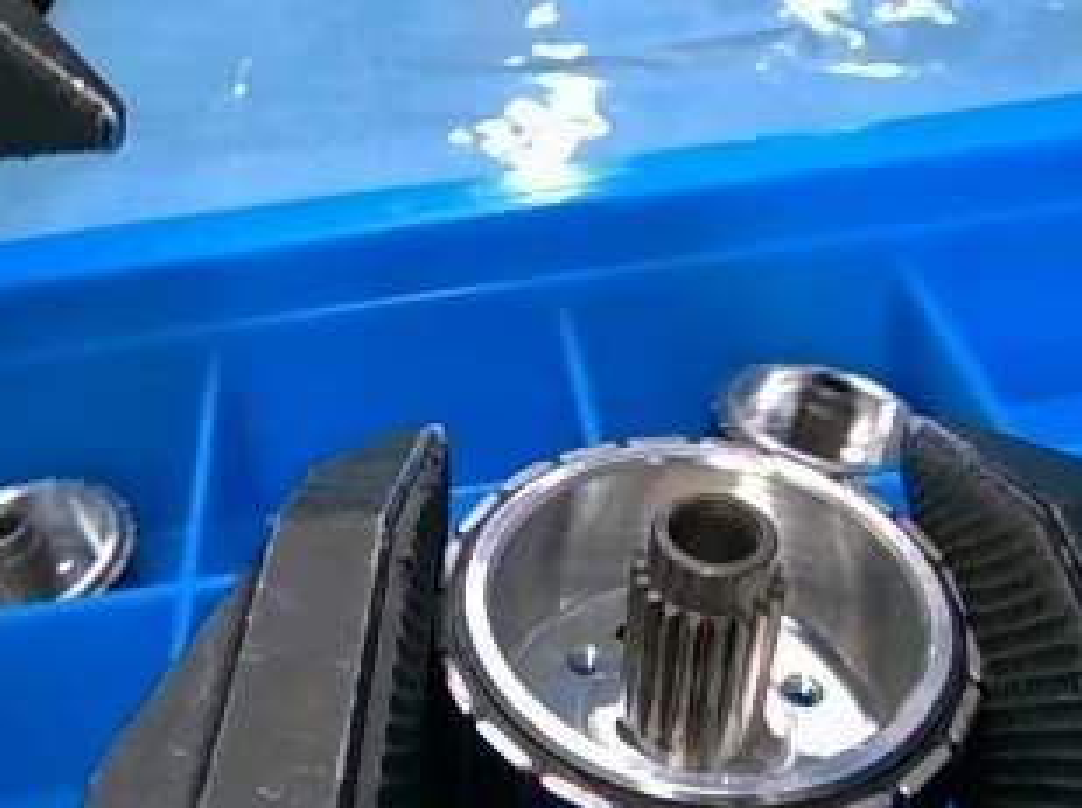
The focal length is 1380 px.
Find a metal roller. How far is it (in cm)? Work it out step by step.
Position in the image: (716, 683)
Edge pixels: (460, 736), (964, 736)
Size in the image = 964 - 460 = 504 px
Physical size ~ 2.9 cm
Distance from the camera = focal length * physical size / size in the image = 1380 * 2.9 / 504 = 7.9 cm
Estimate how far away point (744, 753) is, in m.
0.08
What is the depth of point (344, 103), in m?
0.39
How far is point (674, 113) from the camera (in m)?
0.36
